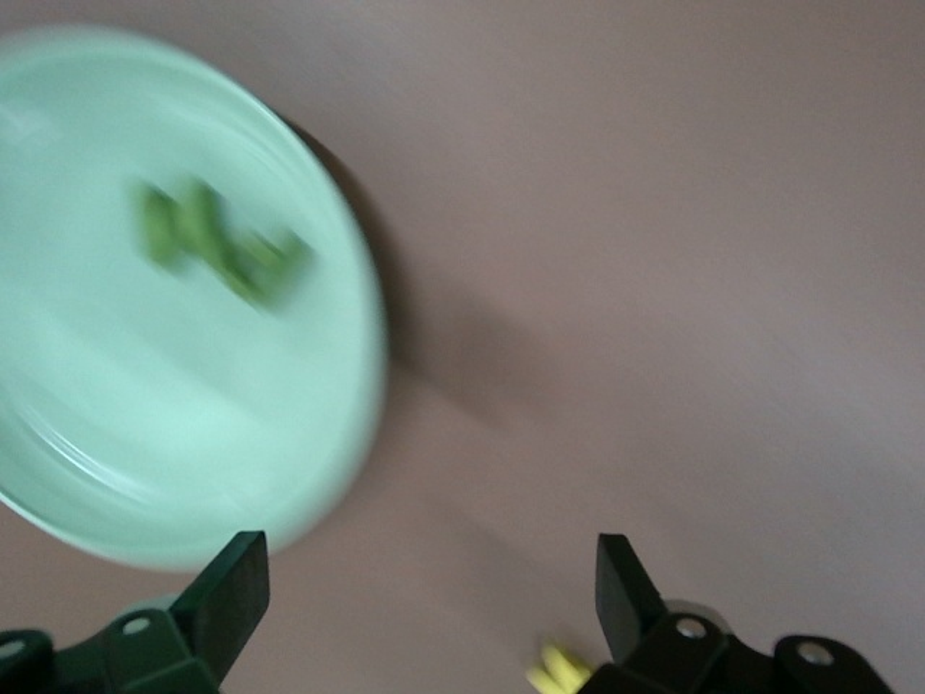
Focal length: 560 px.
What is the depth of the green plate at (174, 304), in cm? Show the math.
Real size ≈ 19.4 cm
Opposite edges: (193, 58), (193, 570)
Size in the image = 570 - 58 = 512 px
Depth = focal length · real size / size in the image = 560 · 19.4 / 512 = 21.2 cm
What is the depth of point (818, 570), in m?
0.227
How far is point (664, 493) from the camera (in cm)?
22.8
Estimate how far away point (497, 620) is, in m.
0.250
